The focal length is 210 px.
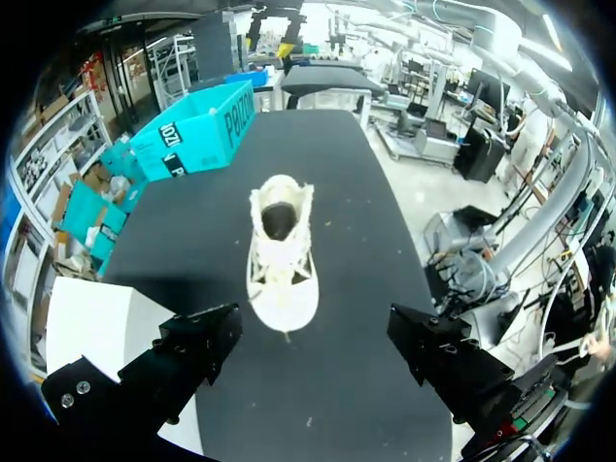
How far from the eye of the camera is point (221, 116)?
15.86 inches

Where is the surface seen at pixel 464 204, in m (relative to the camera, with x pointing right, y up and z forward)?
(1.470, 0.264, 1.510)

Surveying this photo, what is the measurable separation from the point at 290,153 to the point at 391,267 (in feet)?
1.23

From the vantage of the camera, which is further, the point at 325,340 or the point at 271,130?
the point at 271,130

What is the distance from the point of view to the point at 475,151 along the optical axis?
1487 millimetres

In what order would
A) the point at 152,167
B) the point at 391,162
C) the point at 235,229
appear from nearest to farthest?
the point at 235,229 → the point at 152,167 → the point at 391,162

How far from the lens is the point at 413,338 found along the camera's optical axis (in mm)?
69

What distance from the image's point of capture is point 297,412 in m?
0.18

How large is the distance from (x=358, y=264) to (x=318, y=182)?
0.21 metres

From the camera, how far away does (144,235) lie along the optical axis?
34.7 cm

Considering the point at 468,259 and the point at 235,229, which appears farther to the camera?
the point at 468,259

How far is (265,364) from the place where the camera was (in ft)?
0.74

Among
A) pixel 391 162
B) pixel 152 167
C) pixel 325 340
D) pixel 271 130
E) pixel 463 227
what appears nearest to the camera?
pixel 325 340

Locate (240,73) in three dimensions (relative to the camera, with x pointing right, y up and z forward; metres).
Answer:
(-0.523, 1.206, 1.162)

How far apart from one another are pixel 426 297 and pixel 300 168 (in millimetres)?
382

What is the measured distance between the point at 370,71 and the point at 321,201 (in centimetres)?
428.9

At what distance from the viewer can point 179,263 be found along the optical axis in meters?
0.31

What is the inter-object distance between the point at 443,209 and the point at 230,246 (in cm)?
168.9

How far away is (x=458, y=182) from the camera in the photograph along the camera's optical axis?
170.7 cm

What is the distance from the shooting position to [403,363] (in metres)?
0.22

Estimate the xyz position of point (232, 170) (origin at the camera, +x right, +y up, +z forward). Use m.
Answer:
(-0.186, 0.150, 0.469)

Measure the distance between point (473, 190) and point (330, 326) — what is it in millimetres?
2317

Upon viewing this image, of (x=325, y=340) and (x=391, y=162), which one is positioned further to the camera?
(x=391, y=162)
